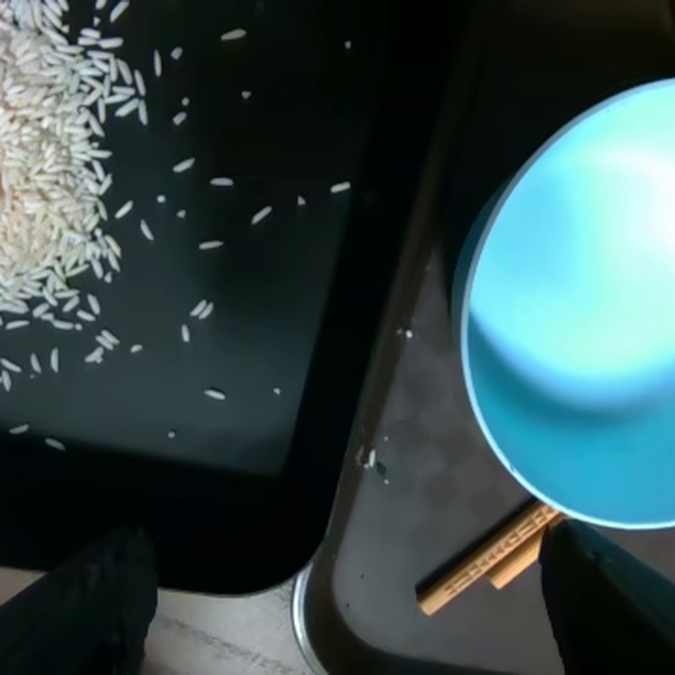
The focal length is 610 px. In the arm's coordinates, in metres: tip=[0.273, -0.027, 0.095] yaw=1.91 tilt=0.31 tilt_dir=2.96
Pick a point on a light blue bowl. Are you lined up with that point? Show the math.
Light blue bowl: at (666, 291)
Spot straight below the gripper: (289, 383)
Offset right in the picture ≈ 0.127 m
Offset up in the picture ≈ 0.029 m
Picture right, in the arm's axes = (cos(yaw), sin(yaw)) = (cos(1.91), sin(1.91)) = (-0.333, 0.943)
Picture up, in the arm's axes = (-sin(yaw), cos(yaw)) = (-0.943, -0.333)
Move = offset right * picture right + offset up * picture up = 0.127 * (-0.333, 0.943) + 0.029 * (-0.943, -0.333) = (-0.070, 0.110) m
Goal = tip + move = (0.273, -0.027) + (-0.070, 0.110) = (0.203, 0.083) m
Distance to move = sqrt((-0.070)^2 + 0.110^2) = 0.130 m
Lined up (within 0.02 m)? 0.130 >= 0.02, so no
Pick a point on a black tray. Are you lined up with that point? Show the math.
Black tray: at (224, 488)
Spot straight below the gripper: (289, 383)
Offset right in the picture ≈ -0.022 m
Offset up in the picture ≈ -0.036 m
Picture right, in the arm's axes = (cos(yaw), sin(yaw)) = (cos(1.91), sin(1.91)) = (-0.333, 0.943)
Picture up, in the arm's axes = (-sin(yaw), cos(yaw)) = (-0.943, -0.333)
Move = offset right * picture right + offset up * picture up = -0.022 * (-0.333, 0.943) + (-0.036) * (-0.943, -0.333) = (0.041, -0.009) m
Goal = tip + move = (0.273, -0.027) + (0.041, -0.009) = (0.314, -0.036) m
Distance to move = sqrt(0.041^2 + (-0.009)^2) = 0.042 m
Lined up (within 0.02 m)? 0.042 >= 0.02, so no
